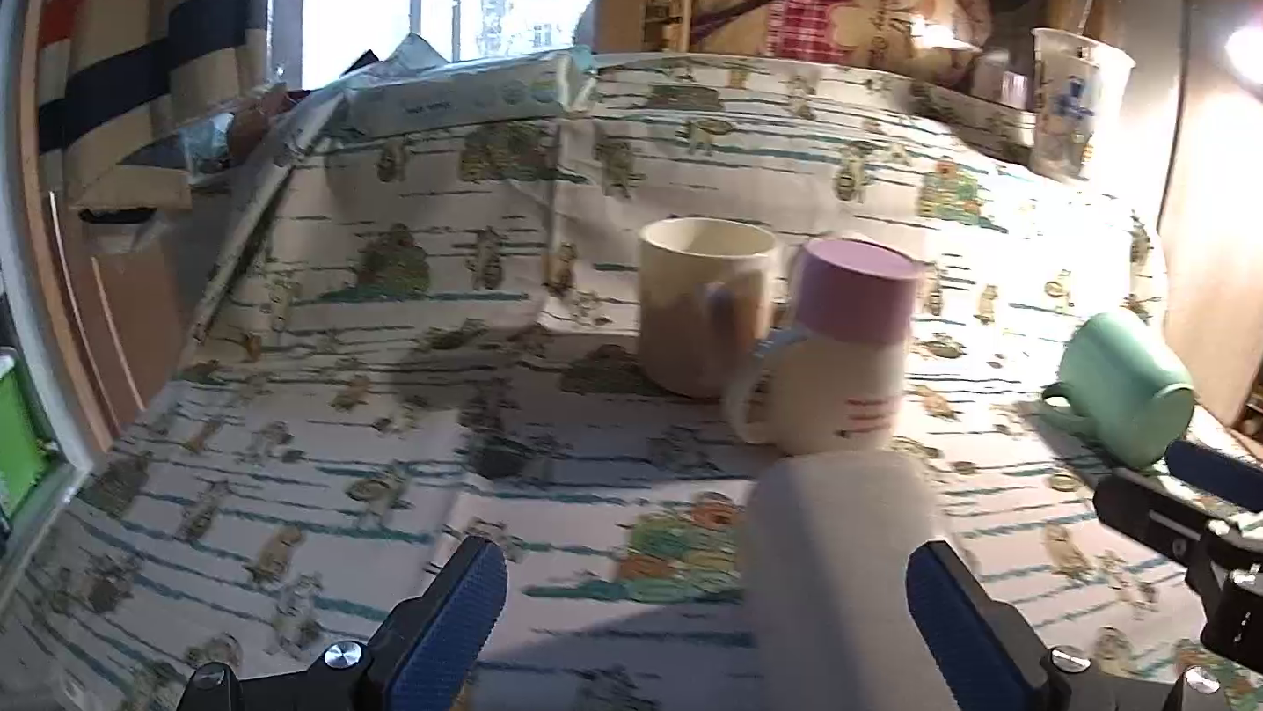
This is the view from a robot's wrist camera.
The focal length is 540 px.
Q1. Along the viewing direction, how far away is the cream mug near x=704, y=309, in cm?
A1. 28.5 centimetres

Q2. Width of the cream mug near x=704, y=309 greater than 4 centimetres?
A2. yes

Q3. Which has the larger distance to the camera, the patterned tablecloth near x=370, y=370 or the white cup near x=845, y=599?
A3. the patterned tablecloth

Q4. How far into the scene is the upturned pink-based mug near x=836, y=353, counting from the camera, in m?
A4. 0.253 metres

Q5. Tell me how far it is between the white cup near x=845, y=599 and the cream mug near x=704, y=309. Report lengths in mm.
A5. 186 millimetres

